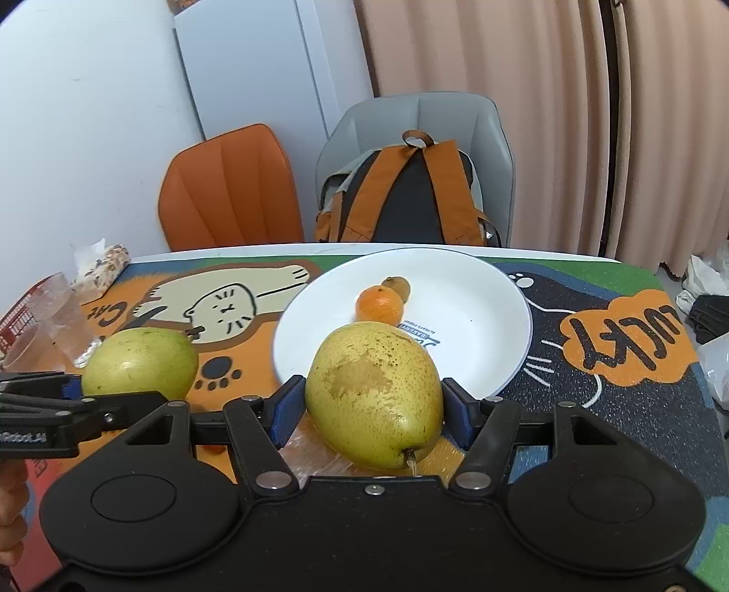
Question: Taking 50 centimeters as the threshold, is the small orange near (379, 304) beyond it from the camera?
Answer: No

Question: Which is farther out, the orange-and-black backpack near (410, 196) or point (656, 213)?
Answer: Point (656, 213)

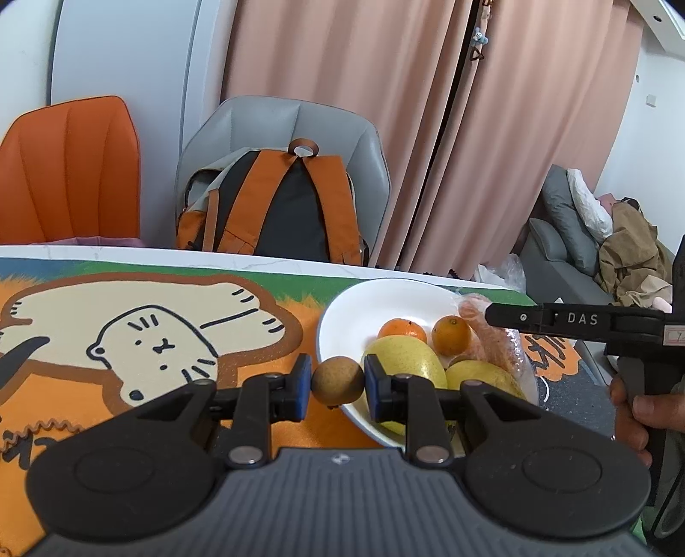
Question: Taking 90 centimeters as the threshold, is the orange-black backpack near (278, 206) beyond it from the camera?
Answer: No

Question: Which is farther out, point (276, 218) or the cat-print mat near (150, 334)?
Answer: Point (276, 218)

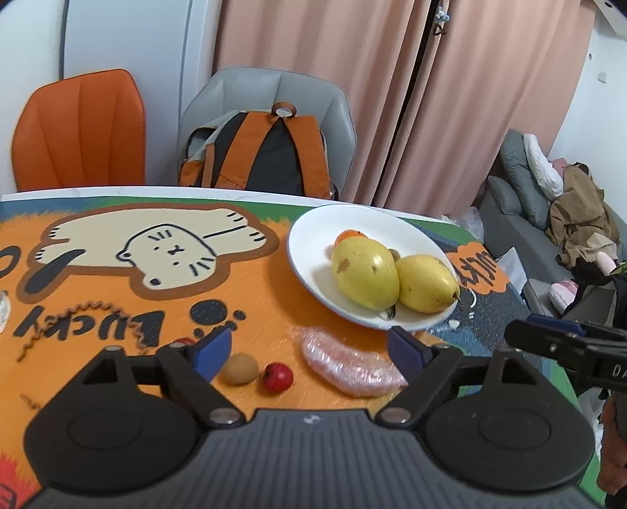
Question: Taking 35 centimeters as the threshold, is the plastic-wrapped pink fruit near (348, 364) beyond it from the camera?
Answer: No

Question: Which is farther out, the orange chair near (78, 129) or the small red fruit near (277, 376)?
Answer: The orange chair

